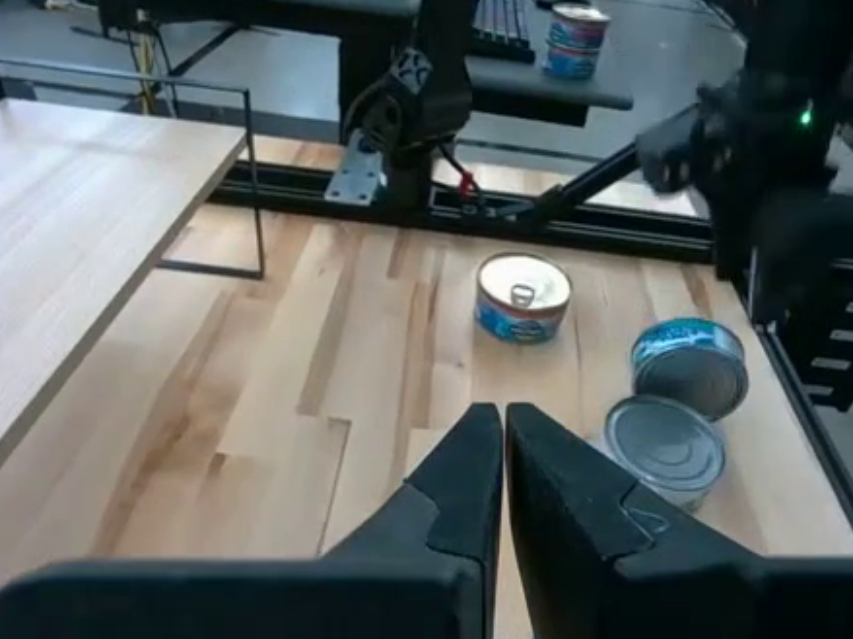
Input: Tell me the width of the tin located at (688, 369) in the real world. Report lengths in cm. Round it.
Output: Side to side, the width of the tin located at (688, 369) is about 8 cm.
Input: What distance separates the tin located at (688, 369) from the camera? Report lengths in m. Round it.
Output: The estimated depth of the tin located at (688, 369) from the camera is 0.47 m.
